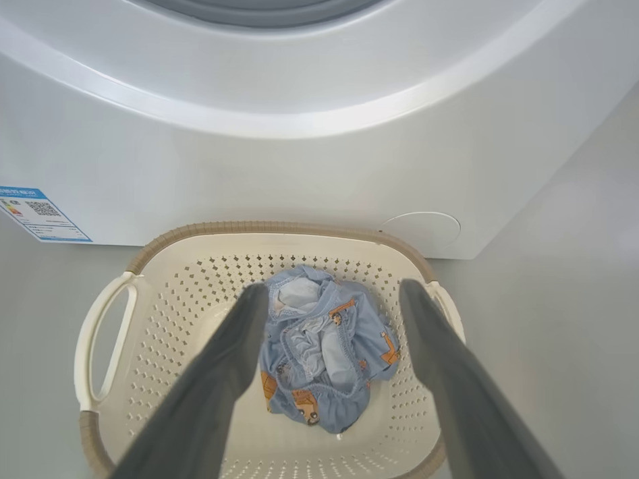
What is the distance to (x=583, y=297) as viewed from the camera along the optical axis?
1.575ft

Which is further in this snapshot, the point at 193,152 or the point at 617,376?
the point at 617,376

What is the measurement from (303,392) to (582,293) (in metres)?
0.454

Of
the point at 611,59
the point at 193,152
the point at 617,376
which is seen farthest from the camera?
the point at 617,376

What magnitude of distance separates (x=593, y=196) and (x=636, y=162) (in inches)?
8.37

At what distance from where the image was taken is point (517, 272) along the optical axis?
0.493 m

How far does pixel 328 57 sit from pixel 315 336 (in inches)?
10.46

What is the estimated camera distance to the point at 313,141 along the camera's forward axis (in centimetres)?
28.2

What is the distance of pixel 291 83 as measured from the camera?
0.829 ft

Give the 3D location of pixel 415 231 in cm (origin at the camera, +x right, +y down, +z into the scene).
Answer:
(12.2, -0.9, 41.3)

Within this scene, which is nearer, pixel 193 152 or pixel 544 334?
pixel 193 152

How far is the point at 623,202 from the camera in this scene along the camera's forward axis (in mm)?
594

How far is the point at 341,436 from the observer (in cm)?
36.8

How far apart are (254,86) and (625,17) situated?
0.256 meters

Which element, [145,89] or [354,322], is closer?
[145,89]

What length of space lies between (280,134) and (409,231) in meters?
0.213

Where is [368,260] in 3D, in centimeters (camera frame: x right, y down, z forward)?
(5.5, 2.4, 36.6)

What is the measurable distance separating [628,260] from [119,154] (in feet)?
2.487

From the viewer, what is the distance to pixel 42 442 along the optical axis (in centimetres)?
35.6

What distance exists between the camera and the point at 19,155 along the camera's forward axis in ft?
0.976

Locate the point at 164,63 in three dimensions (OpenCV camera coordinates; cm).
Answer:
(-11.3, -12.9, 24.0)

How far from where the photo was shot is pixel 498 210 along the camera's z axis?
36.9cm

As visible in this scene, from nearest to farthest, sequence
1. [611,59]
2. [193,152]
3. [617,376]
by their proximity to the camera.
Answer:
1. [611,59]
2. [193,152]
3. [617,376]
